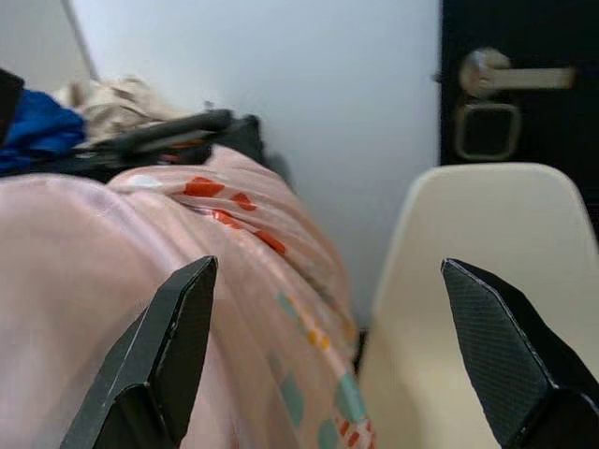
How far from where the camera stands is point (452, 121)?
0.586 m

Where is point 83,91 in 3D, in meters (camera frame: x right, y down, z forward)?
(-0.446, -0.265, 0.779)

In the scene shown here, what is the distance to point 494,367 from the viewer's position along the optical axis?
0.084 meters

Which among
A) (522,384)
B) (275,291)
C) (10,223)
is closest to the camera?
(522,384)

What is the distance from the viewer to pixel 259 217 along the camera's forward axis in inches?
10.85

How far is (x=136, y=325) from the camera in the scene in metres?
0.078

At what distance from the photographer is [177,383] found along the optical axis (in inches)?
3.03

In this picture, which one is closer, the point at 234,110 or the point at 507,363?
the point at 507,363

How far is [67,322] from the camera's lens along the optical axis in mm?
92

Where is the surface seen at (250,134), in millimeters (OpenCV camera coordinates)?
(-99, -170, 756)

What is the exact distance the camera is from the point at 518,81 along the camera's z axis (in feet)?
1.669

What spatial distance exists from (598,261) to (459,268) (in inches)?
20.53

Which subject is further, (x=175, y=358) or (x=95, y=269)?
(x=95, y=269)

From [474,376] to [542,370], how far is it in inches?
1.06

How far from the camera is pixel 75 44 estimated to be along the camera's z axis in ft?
2.660

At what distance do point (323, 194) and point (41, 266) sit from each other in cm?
76.8

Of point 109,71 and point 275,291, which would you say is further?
point 109,71

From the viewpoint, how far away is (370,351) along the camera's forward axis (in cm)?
59.6

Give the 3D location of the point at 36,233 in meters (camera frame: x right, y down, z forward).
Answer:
(-0.073, 0.004, 0.104)

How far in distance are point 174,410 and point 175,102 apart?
2.795 feet

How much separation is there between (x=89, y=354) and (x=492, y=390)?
0.095 m

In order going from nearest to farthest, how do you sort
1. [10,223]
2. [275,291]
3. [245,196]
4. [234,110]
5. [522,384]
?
[522,384], [10,223], [275,291], [245,196], [234,110]
